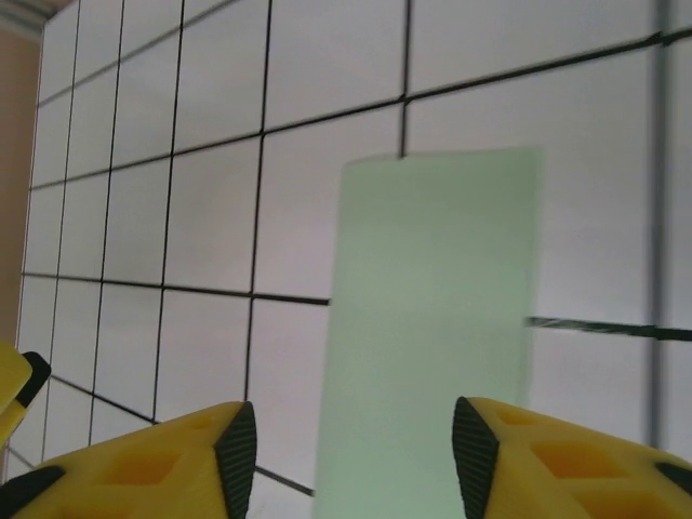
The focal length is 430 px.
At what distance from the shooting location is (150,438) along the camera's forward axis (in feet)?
0.24

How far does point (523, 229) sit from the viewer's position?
6.60 inches

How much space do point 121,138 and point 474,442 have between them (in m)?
0.39

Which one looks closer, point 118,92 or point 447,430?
point 447,430

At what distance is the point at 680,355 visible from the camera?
0.14 meters

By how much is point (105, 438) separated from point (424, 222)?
333 millimetres

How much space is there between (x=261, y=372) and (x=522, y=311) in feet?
0.50

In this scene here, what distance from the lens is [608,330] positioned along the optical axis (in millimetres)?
149

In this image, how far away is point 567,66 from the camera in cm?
16.2

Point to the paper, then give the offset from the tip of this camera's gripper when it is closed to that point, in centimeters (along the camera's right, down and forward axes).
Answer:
(433, 325), offset (3.6, -0.7, 9.5)

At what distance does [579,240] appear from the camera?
0.511ft

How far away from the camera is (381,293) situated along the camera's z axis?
205 mm

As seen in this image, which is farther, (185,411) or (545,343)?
(185,411)

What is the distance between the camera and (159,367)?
314mm

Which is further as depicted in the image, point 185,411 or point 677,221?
point 185,411

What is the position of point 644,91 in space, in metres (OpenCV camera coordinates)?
(0.104, -0.060, 0.147)

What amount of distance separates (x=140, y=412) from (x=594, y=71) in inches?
13.97

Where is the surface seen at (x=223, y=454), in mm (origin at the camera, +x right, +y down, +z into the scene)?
(-21, 33, 73)
